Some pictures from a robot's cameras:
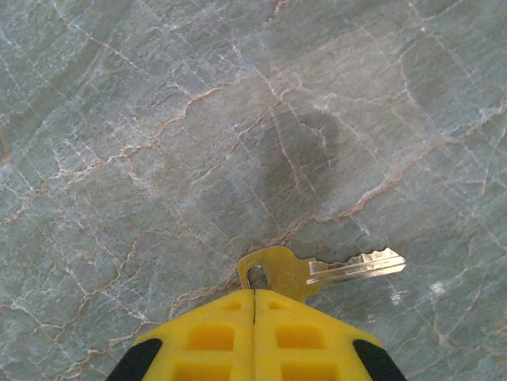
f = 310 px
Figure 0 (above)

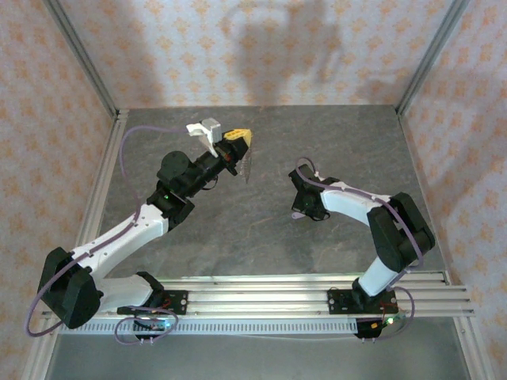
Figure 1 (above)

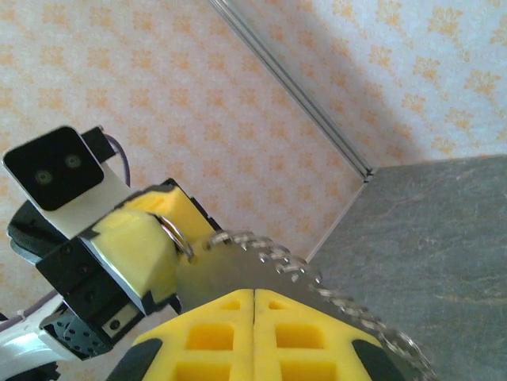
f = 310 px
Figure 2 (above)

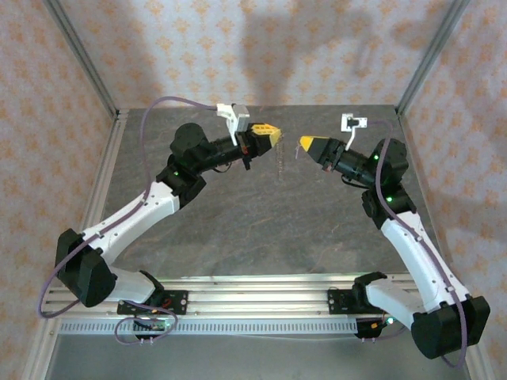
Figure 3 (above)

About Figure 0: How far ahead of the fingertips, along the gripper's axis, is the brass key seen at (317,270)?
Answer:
10 millimeters
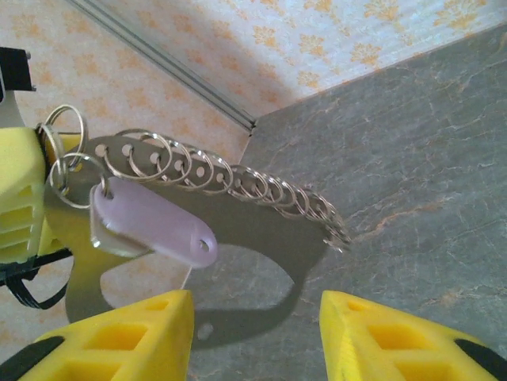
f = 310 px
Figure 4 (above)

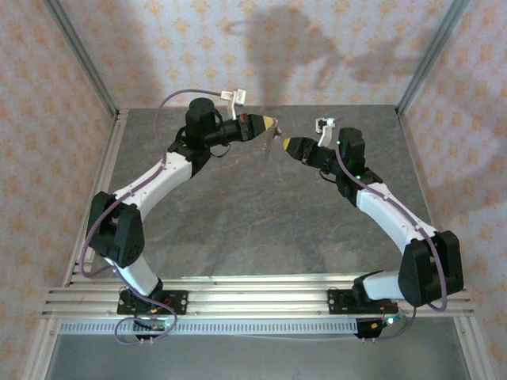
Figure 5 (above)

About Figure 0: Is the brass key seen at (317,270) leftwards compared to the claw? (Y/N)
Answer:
N
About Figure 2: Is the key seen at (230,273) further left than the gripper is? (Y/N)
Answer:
Y
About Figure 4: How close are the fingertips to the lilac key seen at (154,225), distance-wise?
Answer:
43 millimeters
